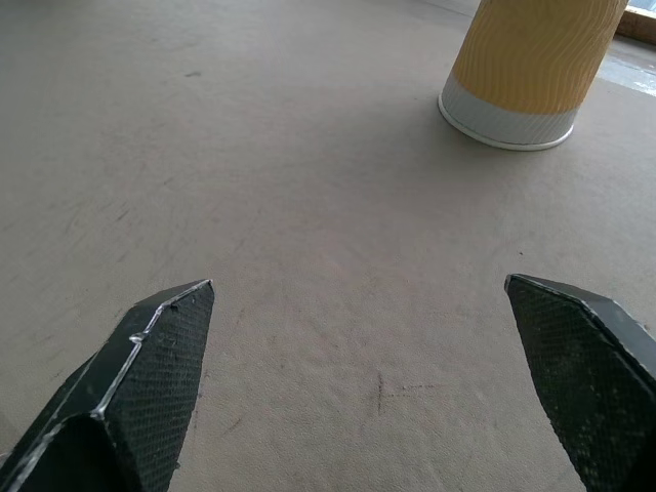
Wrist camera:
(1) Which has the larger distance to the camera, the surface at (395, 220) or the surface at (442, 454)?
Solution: surface at (395, 220)
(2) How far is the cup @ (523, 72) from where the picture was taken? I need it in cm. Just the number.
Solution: 19.1
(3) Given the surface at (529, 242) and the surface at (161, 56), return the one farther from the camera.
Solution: surface at (161, 56)
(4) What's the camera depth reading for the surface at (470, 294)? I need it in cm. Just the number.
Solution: 14.5
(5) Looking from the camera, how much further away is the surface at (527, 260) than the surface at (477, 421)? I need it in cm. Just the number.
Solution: 3.9
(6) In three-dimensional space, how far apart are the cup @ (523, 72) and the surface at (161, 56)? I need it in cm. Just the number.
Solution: 20.9
